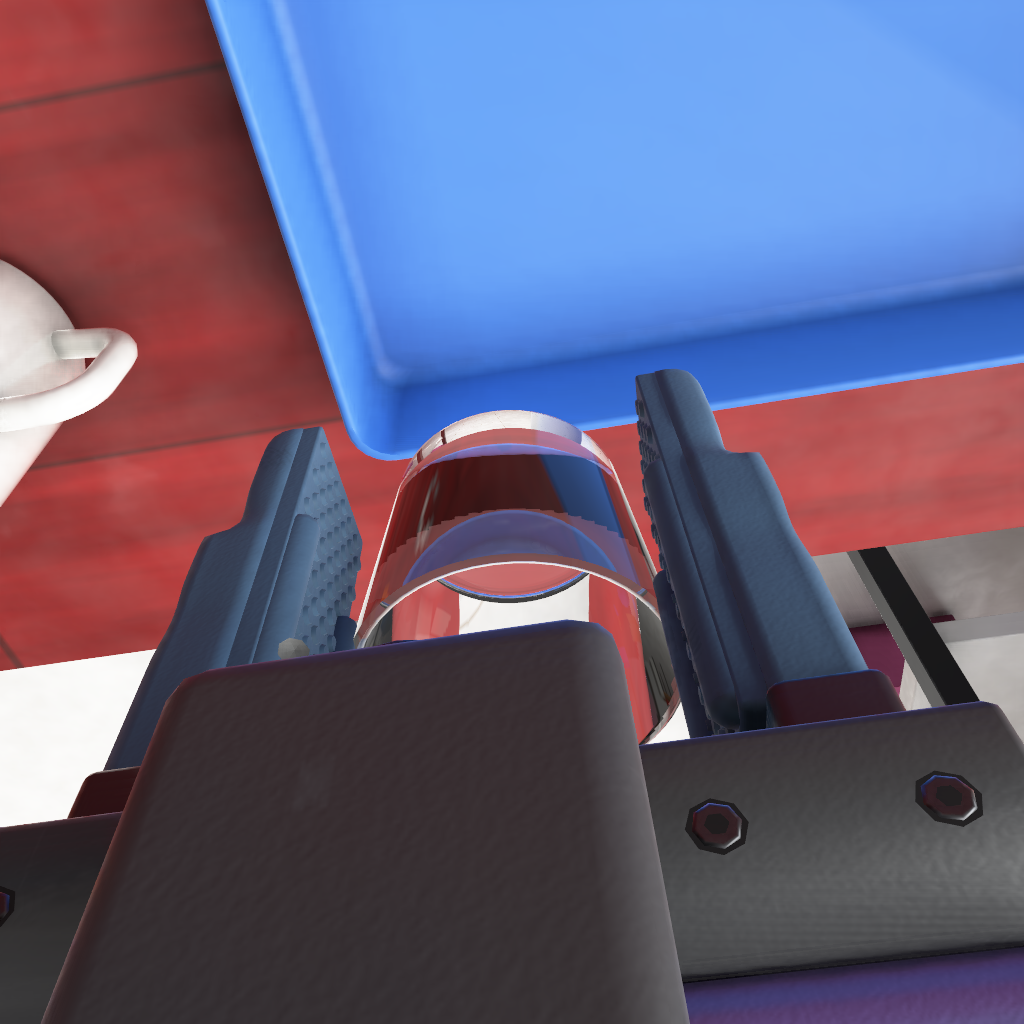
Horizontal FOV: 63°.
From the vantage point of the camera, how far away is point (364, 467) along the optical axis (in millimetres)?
383

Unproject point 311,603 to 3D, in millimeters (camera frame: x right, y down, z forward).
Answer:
(-31, 14, 131)

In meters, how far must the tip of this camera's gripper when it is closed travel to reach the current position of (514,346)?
0.197

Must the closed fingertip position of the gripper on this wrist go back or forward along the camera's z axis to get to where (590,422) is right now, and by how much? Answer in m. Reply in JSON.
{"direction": "forward", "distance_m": 0.146}

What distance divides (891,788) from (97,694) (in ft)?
5.570

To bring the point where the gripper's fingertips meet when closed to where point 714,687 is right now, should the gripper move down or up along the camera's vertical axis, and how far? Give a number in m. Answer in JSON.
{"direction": "down", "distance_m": 0.028}

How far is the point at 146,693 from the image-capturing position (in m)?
0.103

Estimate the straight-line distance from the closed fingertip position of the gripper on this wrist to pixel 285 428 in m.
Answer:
0.234

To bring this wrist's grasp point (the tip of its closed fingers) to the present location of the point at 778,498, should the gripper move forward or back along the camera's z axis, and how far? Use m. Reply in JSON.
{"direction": "back", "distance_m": 0.045}

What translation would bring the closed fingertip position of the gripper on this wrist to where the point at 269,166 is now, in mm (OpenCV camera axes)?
(-68, -93, 91)

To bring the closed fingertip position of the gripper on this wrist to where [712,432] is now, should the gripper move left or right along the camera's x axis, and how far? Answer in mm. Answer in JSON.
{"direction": "right", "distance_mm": 35}

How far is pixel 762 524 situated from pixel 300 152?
0.236 meters

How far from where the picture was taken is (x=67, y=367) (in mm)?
328

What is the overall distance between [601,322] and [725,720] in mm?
270

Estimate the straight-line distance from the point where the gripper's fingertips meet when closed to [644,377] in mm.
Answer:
33

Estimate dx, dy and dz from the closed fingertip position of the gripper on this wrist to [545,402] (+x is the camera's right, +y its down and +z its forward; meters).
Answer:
(0.017, -0.033, 0.162)

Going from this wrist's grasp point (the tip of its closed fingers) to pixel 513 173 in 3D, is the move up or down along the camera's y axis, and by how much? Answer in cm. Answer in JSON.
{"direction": "up", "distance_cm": 11.4}

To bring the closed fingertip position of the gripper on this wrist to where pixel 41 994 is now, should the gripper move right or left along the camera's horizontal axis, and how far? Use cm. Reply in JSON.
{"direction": "left", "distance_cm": 3.2}

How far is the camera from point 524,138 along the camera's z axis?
0.979 feet

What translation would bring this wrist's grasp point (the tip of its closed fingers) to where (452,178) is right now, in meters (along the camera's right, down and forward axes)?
(-0.018, -0.112, 0.148)
